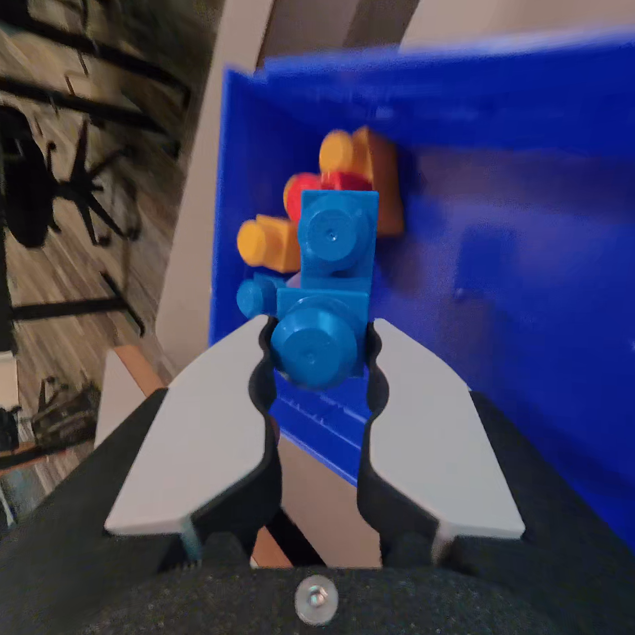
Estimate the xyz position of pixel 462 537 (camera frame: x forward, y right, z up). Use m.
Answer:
(0.058, 0.025, -0.037)

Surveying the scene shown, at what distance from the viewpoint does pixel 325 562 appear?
380 millimetres

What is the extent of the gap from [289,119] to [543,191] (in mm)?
173

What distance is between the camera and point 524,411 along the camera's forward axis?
0.774 feet

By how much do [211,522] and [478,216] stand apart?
0.242 m

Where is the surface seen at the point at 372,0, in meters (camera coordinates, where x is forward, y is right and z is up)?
(0.273, 0.039, 0.217)

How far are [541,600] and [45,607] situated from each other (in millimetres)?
71

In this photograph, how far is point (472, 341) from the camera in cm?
25.3

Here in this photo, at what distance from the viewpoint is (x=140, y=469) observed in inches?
2.71

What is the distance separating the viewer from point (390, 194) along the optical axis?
0.863ft

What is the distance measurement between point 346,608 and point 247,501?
28 millimetres

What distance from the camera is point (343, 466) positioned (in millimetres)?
216

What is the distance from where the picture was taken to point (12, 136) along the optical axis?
1346mm

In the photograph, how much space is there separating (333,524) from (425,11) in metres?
0.432

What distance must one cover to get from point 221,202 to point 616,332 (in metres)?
0.253

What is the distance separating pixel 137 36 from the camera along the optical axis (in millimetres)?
1718

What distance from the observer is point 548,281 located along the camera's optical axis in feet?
0.724

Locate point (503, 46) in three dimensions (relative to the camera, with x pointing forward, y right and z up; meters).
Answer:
(0.137, 0.066, 0.095)
